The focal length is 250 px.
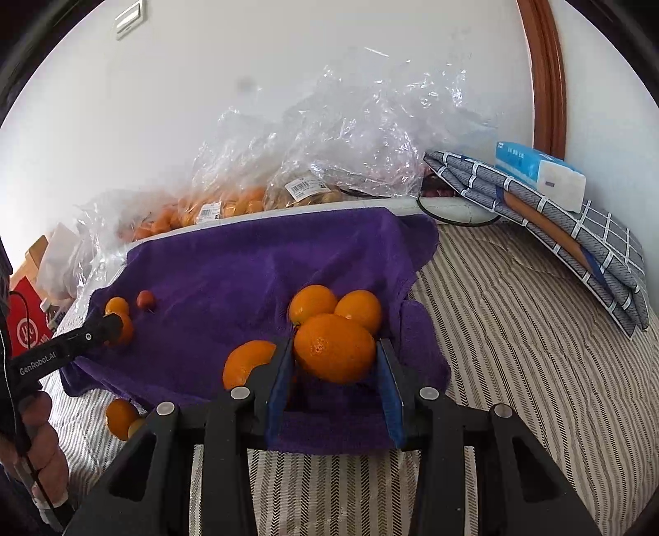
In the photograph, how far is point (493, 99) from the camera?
312 millimetres

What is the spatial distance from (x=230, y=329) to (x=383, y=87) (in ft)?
0.964

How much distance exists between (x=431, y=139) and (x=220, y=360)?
0.293 m

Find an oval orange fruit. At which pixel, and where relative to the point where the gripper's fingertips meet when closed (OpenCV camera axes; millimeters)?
(335, 349), offset (-1, -7, -21)

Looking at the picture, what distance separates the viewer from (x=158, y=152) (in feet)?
1.193

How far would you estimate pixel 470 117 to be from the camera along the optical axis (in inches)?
6.61

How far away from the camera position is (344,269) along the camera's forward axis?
0.225m

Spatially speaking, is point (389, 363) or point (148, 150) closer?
point (389, 363)

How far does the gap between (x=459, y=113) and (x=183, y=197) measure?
0.461m

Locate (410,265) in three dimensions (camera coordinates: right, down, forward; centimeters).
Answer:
(5.3, -1.0, 17.5)

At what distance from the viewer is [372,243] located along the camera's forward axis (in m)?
0.236

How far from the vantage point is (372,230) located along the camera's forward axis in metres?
0.241

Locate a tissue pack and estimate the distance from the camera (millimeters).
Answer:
[540,173], 207 millimeters

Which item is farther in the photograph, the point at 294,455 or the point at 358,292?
the point at 358,292

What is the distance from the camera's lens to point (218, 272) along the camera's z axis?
0.255 m

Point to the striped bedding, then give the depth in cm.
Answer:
(515,330), 15.6 cm

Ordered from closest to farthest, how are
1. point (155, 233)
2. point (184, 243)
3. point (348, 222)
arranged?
point (348, 222), point (184, 243), point (155, 233)

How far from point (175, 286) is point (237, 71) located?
357 mm

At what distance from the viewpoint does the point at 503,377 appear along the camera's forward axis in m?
0.131

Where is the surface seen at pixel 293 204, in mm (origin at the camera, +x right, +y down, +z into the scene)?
(-53, -98, 314)

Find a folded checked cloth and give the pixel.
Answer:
[556, 223]
